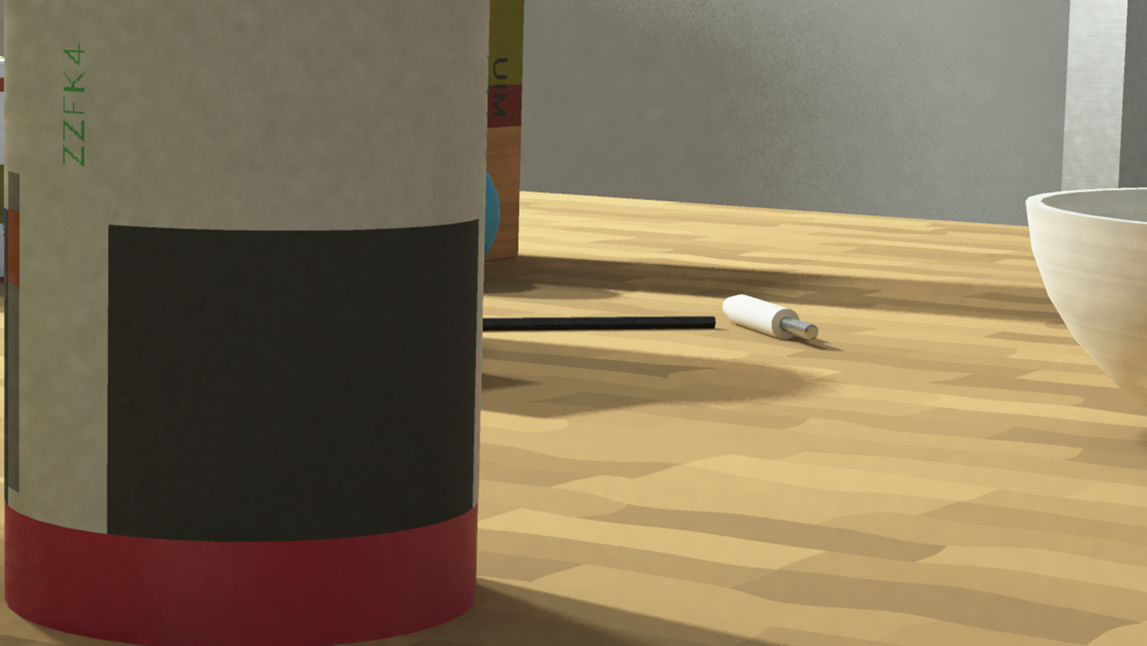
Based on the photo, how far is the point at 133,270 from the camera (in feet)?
1.217

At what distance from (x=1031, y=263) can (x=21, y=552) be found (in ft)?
2.023

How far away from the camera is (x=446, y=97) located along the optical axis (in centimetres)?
38.3

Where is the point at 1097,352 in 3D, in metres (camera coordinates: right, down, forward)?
(0.107, 0.006, 0.561)

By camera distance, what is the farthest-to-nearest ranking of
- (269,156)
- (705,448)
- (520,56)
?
(520,56), (705,448), (269,156)

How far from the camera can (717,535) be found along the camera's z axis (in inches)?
18.24

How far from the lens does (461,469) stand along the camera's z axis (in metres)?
0.396

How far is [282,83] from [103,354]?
0.147ft

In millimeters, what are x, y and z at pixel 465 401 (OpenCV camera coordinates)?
(-16, 11, 395)

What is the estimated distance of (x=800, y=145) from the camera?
327.1 cm

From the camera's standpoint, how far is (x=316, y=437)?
375mm

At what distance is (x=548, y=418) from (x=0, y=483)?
13.4 cm

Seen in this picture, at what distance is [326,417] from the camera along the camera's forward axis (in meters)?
0.375

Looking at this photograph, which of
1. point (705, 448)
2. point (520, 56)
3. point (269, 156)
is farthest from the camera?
point (520, 56)

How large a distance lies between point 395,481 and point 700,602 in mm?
57

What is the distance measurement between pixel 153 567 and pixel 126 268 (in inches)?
1.62

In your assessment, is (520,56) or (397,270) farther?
(520,56)

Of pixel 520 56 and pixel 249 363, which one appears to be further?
pixel 520 56

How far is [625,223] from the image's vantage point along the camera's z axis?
3.537 ft

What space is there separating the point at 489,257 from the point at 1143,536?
46.1 centimetres

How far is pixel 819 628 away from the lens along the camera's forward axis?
1.304 feet

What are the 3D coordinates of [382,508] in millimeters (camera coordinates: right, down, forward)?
(-27, 26, 381)
